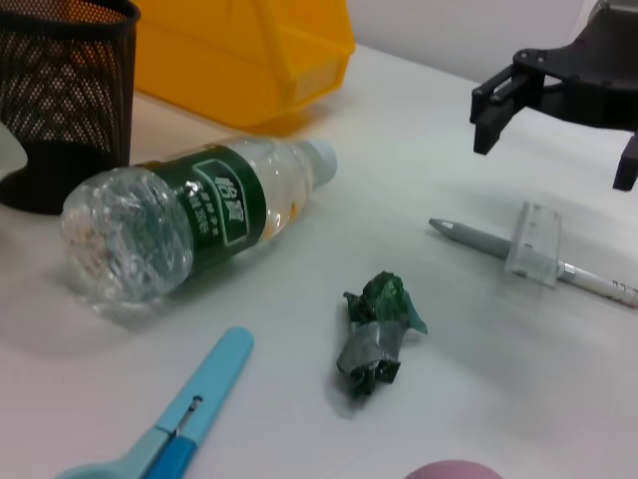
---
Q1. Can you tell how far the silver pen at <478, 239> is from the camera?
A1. 40.4 centimeters

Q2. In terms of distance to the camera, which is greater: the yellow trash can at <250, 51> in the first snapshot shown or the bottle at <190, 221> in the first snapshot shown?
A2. the yellow trash can

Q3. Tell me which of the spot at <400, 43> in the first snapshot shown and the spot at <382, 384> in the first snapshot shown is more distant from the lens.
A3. the spot at <400, 43> in the first snapshot shown

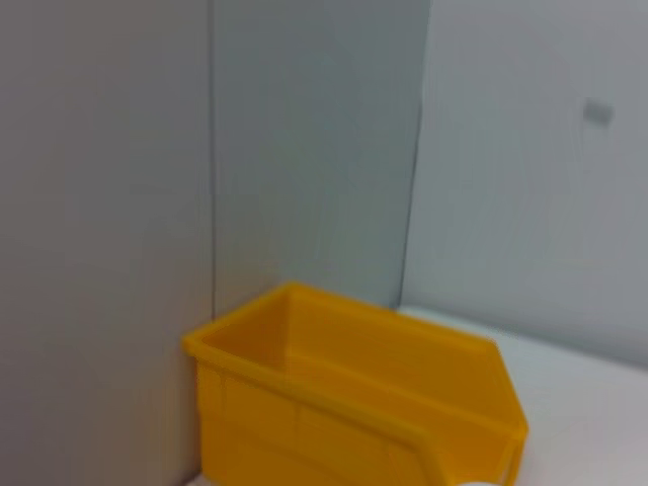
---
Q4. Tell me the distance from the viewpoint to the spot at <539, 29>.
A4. 66.5 centimeters

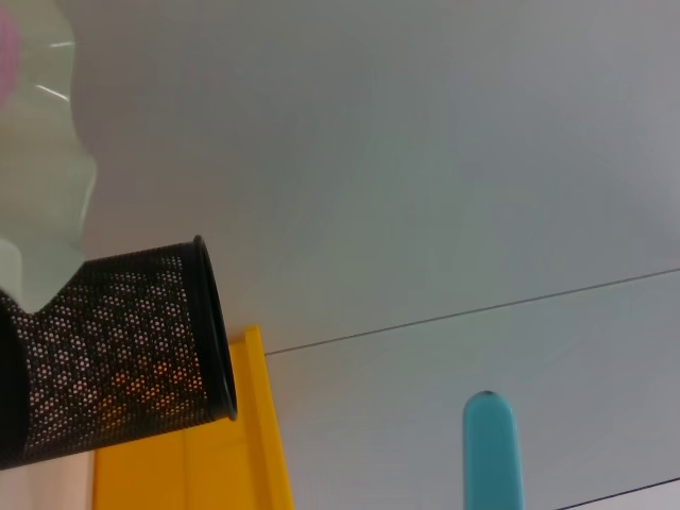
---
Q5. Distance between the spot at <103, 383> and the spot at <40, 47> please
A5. 15.7 centimeters

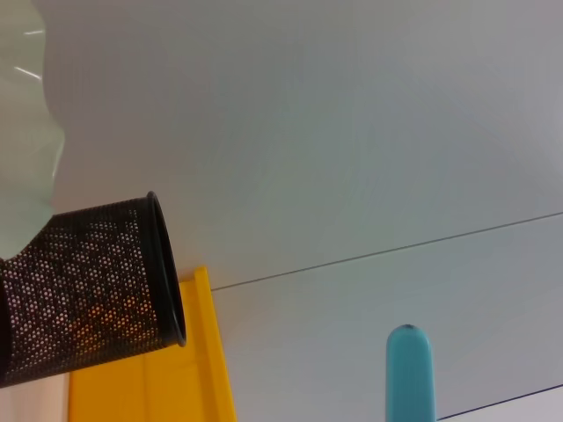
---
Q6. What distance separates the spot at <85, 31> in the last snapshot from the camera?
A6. 33.2 centimeters

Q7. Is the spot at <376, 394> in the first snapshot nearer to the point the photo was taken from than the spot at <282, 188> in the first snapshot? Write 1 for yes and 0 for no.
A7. 1

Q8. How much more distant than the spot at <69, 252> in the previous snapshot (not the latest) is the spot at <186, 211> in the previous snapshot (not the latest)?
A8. 17.0 centimeters

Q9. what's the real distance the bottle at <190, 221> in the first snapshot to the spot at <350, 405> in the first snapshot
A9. 10.6 centimeters

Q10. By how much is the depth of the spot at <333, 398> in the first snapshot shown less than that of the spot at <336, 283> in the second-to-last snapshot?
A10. 21.6 centimeters

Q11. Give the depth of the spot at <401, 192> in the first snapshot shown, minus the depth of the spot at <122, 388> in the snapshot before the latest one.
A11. 21.1 centimeters

